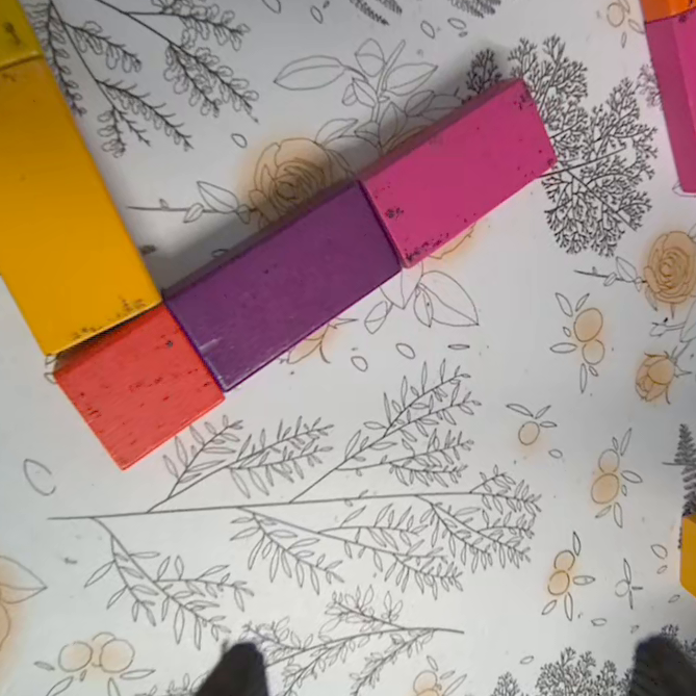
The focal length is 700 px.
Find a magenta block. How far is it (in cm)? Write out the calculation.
Location: (482, 154)
Edge pixels: (382, 222), (540, 119)
Span in pixels = sqrt((540 - 382)^2 + (222 - 119)^2) = 189 px
Physical span: about 5.9 cm
Distance = focal length * physical span / span in pixels = 700 * 5.9 / 189 = 21.9 cm
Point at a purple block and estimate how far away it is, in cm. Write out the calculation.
Location: (316, 262)
Edge pixels: (193, 345), (380, 221)
Span in pixels = sqrt((380 - 193)^2 + (345 - 221)^2) = 224 px
Physical span: about 5.9 cm
Distance = focal length * physical span / span in pixels = 700 * 5.9 / 224 = 18.4 cm
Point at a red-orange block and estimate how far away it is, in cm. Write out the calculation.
Location: (135, 379)
Edge pixels: (104, 334), (173, 436)
Span in pixels = sqrt((173 - 104)^2 + (436 - 334)^2) = 123 px
Physical span: about 3.0 cm
Distance = focal length * physical span / span in pixels = 700 * 3.0 / 123 = 17.1 cm
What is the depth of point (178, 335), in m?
0.181
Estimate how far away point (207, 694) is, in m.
0.082
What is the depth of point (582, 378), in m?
0.257
